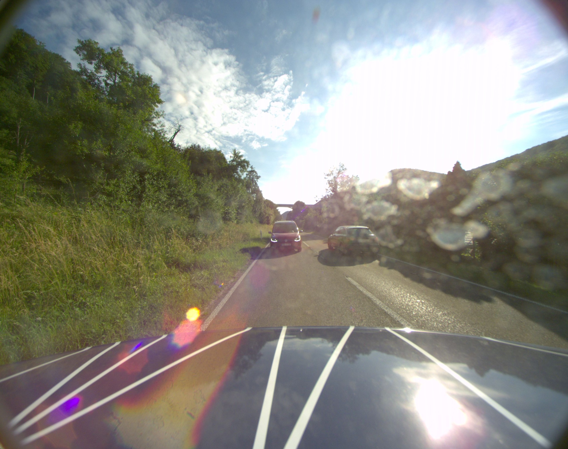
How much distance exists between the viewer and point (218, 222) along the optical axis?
1471cm

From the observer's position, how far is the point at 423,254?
10.9 m

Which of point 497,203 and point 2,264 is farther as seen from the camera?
point 497,203

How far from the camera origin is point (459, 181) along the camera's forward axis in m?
9.53

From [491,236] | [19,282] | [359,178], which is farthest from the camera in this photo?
[359,178]

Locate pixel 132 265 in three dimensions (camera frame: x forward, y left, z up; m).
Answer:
(4.98, 3.82, -0.97)

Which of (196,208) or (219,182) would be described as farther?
(219,182)

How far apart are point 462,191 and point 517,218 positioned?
8.56 ft

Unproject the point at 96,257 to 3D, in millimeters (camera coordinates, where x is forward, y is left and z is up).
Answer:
(4915, 4652, -758)

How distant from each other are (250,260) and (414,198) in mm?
10243

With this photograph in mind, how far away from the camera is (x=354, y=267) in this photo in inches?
296

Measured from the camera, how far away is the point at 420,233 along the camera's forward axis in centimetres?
1209

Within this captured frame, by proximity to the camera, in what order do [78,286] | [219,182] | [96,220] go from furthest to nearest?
1. [219,182]
2. [96,220]
3. [78,286]

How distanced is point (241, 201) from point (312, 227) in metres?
28.0

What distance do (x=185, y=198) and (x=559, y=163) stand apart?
53.1 ft

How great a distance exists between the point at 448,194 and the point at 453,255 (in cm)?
304

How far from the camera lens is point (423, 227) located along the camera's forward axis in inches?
474

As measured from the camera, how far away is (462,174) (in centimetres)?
962

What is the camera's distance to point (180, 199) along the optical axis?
12.0 m

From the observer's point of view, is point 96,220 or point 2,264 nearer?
point 2,264

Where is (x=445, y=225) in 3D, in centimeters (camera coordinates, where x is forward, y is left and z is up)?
(1093, -879, 8)

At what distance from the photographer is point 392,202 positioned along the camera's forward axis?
15.1 m

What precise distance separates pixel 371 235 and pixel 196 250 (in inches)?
280
